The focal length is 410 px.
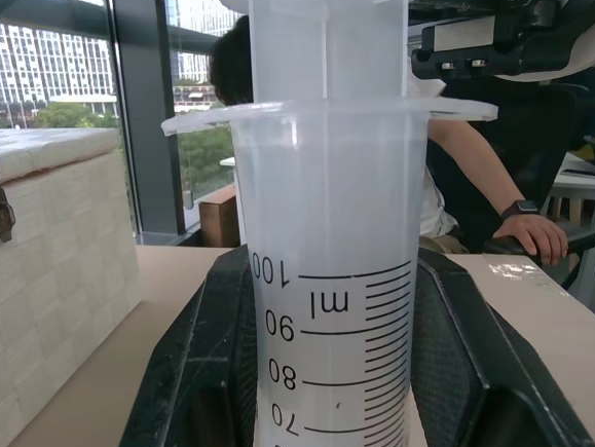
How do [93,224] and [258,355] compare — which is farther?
[93,224]

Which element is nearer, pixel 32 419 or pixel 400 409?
pixel 400 409

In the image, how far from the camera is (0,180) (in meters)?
0.225

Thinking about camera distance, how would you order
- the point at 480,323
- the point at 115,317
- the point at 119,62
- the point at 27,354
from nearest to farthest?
the point at 480,323
the point at 27,354
the point at 115,317
the point at 119,62

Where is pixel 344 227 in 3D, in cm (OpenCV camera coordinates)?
(0.8, 0.1, 6.8)

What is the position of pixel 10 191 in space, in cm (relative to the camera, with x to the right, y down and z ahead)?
(-16.9, -1.9, 23.4)

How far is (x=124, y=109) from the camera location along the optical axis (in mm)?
1014

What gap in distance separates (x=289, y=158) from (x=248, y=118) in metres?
0.010

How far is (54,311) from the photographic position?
27.9 centimetres

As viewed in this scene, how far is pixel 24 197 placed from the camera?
0.801 ft

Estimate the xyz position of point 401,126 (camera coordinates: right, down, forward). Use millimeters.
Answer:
(17, -16, 69)

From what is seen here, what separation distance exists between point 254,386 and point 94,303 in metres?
0.298

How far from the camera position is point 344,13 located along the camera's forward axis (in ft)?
0.227

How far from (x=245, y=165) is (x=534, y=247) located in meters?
0.829

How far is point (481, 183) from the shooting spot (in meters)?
0.855

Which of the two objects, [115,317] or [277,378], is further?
[115,317]

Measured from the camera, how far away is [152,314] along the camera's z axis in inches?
15.75

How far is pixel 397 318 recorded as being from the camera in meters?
0.075

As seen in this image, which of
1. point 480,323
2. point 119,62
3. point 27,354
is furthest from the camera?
point 119,62

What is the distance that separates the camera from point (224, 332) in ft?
0.211

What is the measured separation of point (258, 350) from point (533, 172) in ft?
3.358

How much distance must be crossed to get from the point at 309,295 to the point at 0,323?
24.6cm

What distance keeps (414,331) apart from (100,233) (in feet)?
1.003
